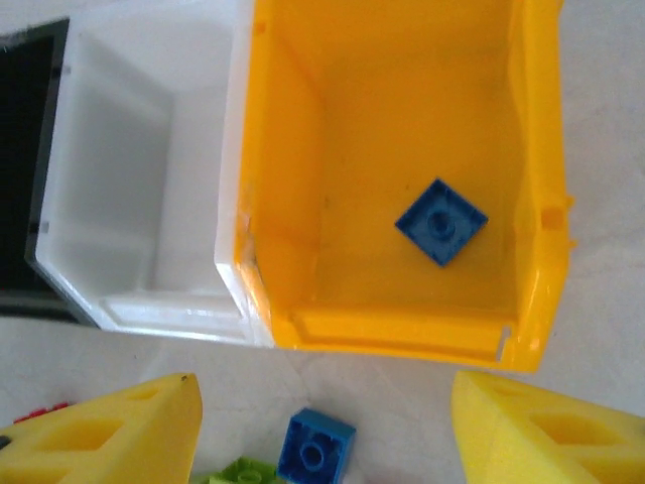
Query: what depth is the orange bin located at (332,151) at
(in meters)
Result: About 0.236 meters.
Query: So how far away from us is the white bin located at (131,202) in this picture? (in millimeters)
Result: About 253 millimeters.
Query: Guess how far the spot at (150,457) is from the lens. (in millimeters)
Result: About 68 millimeters.
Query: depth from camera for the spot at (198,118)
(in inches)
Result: About 11.0 inches.
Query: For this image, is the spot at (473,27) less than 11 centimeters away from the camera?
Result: No.
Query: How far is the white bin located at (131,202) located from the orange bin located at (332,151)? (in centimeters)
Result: About 13.2 centimeters.
